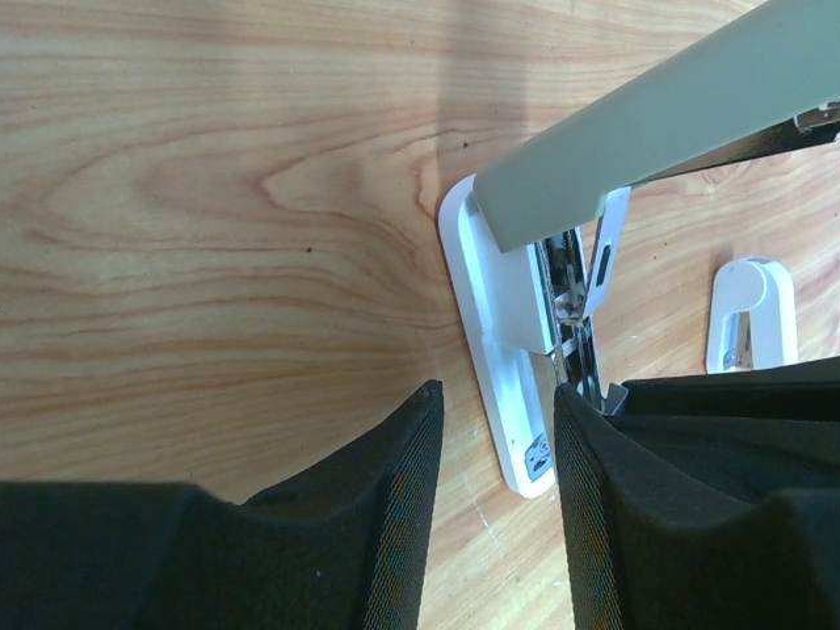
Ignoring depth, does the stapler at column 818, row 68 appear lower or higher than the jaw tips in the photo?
Higher.
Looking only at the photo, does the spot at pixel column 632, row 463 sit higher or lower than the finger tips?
Lower.
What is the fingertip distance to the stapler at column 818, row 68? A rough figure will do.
Roughly 0.10 m.
